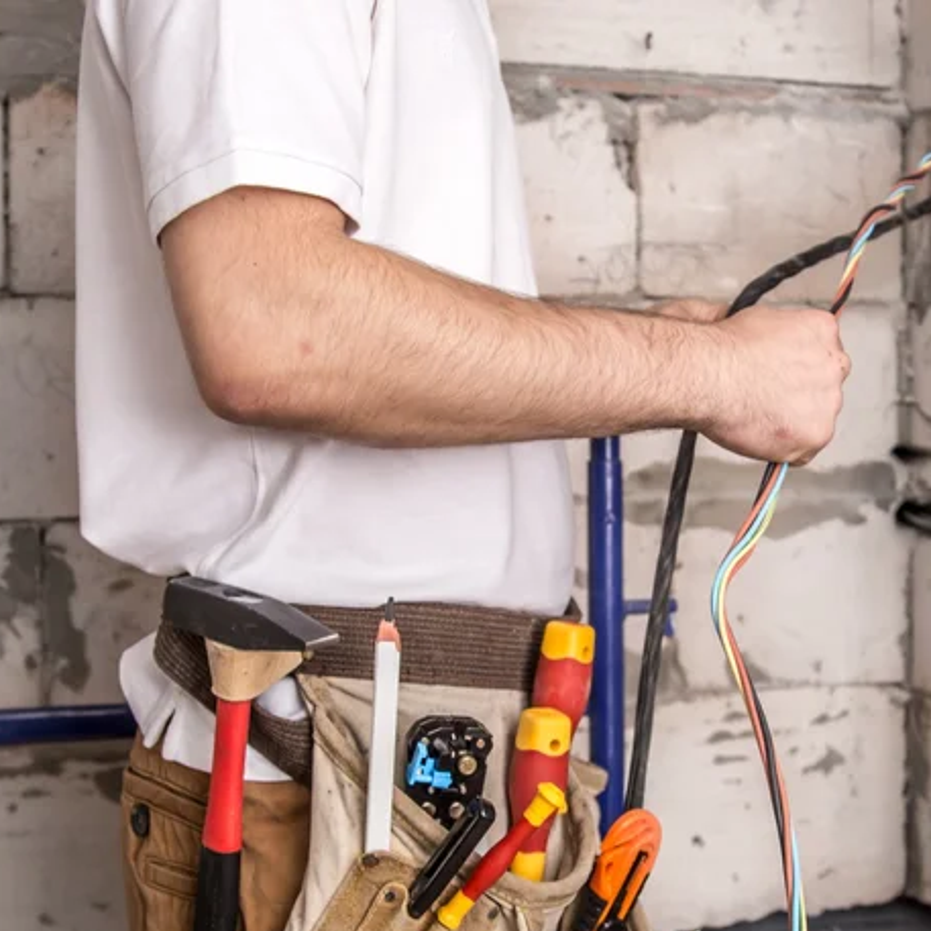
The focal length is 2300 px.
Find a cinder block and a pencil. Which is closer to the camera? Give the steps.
Cinder block: at (793, 599), depth ≈ 205.4 cm
Pencil: at (384, 732), depth ≈ 132.1 cm
Compare the depths: 132.1 < 205.4
Closer to the camera: pencil
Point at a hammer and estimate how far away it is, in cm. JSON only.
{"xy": [237, 683], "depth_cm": 131.4}
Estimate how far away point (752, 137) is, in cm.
198.3
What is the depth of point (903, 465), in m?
2.081
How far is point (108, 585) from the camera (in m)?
1.867
